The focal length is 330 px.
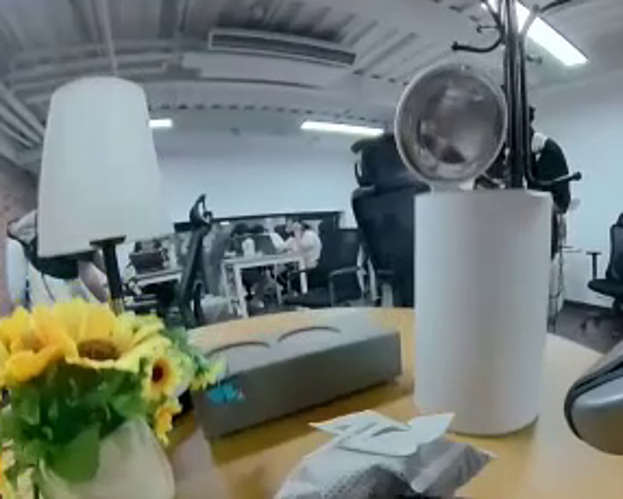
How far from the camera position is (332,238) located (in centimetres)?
333.7

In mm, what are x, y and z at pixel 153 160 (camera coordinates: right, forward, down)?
(-185, 398, -107)

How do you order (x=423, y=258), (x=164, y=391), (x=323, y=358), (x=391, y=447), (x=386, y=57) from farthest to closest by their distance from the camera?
(x=386, y=57) > (x=323, y=358) > (x=423, y=258) > (x=164, y=391) > (x=391, y=447)

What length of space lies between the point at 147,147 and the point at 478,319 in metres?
0.396

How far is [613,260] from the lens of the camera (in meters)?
2.320

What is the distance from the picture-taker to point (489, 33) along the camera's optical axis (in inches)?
101.62

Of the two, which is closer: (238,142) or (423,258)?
(423,258)

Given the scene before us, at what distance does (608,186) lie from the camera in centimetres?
245.5

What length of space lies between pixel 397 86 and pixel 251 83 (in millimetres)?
1806

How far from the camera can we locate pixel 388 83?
417.2cm

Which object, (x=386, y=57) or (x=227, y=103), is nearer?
(x=386, y=57)

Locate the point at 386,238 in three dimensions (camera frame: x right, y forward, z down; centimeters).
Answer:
(26.9, 119.9, -4.5)

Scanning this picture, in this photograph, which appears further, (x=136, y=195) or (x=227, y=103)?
(x=227, y=103)

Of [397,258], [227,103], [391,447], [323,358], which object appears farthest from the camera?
[227,103]

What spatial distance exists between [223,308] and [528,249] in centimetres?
449.9

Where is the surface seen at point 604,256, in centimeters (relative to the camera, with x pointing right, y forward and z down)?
(287.5, 249.6, -9.9)

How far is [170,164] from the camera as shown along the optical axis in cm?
460.2

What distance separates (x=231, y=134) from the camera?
15.723ft

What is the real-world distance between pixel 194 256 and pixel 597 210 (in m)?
3.548

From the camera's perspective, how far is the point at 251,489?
0.227 meters

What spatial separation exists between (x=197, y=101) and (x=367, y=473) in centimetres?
516.3

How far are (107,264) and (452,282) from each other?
376 mm

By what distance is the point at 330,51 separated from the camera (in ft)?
10.340
